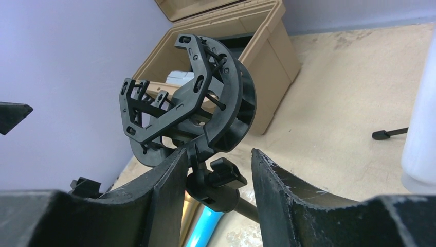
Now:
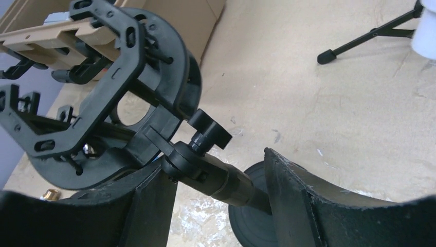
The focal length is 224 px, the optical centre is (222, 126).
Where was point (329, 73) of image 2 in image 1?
[382, 149]
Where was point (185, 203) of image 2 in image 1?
[245, 228]
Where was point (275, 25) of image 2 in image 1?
[341, 96]
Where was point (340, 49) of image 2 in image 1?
[394, 131]
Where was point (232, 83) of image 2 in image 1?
[296, 139]
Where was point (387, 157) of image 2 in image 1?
hidden
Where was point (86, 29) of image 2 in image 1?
hidden
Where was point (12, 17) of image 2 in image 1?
[146, 66]
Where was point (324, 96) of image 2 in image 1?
[373, 169]
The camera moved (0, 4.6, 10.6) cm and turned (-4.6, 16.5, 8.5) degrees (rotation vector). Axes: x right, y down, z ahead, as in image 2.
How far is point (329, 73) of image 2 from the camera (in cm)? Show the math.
In image 1: (382, 149)
Lens distortion: small
Without the rotation = (382, 149) rotated by (4.6, -16.5, -8.5) degrees = (299, 113)
Shift in y = 113 - 73 = 40 px
Pixels from centre = 113 - 126 = -13 px
Depth = (focal length * move down - pixels from centre * move ahead) / shift = (224 * 4.6 - (-13) * 10.6) / 40 = (1030.4 - (-137.8)) / 40 = 1168.2 / 40 = 29.2 cm
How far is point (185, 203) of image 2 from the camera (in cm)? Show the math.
In image 1: (245, 228)
Lens distortion: small
Without the rotation = (245, 228) rotated by (4.6, -16.5, -8.5) degrees = (194, 208)
Shift in x = 194 - 185 = 9 px, too small to triangulate
Depth by eye ≈ 30.7 cm
